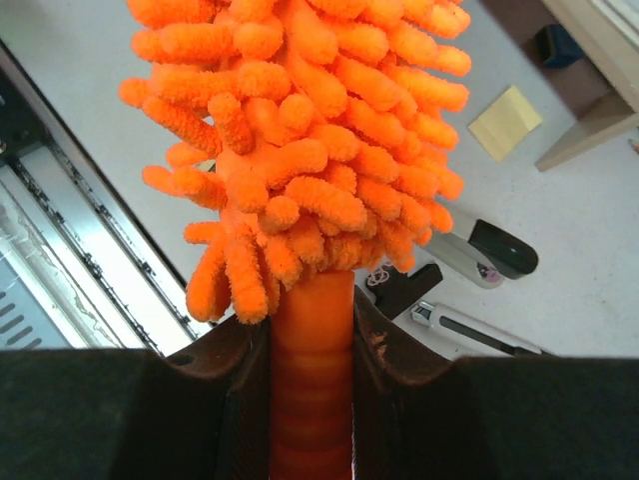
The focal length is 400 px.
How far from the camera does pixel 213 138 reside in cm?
10.1

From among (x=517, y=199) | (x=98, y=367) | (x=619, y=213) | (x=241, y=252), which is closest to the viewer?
(x=98, y=367)

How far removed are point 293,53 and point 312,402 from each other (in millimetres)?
85

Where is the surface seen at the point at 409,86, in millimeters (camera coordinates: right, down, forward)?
(23, -40, 100)

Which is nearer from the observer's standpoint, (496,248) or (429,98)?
(429,98)

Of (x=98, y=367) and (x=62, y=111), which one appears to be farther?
(x=62, y=111)

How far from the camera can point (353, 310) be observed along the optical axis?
0.359 ft

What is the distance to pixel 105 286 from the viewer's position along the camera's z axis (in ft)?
1.00

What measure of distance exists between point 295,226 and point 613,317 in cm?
46.3

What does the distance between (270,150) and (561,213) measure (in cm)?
43.3

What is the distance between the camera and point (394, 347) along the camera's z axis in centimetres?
8.6

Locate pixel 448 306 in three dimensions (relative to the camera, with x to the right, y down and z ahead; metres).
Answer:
(0.124, 0.059, 0.375)

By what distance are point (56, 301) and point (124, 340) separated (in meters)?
0.06

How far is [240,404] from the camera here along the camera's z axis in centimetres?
6.2

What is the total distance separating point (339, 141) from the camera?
88 mm

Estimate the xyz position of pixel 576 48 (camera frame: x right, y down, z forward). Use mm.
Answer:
(295, -223, 448)

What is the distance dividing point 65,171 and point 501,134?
1.372 feet

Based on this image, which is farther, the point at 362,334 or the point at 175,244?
the point at 175,244

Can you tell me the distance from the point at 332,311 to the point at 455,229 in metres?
0.26

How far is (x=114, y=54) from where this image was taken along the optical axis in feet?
1.13

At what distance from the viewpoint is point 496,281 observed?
0.38m

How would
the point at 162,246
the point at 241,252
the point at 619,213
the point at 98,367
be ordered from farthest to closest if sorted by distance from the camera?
1. the point at 619,213
2. the point at 162,246
3. the point at 241,252
4. the point at 98,367

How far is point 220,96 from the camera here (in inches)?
3.45
